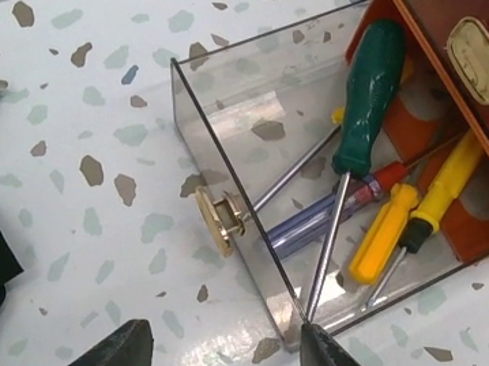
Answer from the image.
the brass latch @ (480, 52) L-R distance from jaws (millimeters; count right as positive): 109
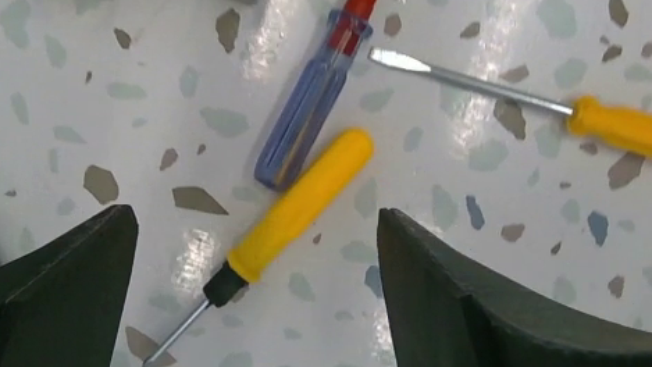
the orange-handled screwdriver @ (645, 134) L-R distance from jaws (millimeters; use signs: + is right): 164
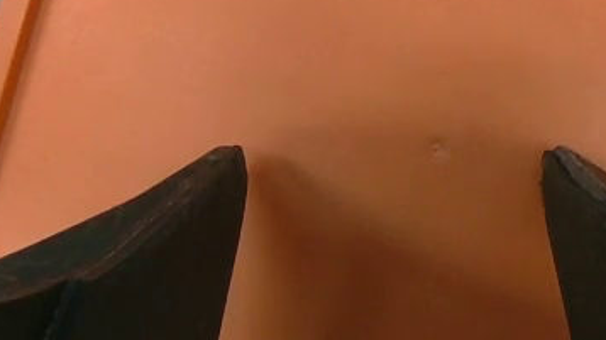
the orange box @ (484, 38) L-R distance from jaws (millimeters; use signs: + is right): 22
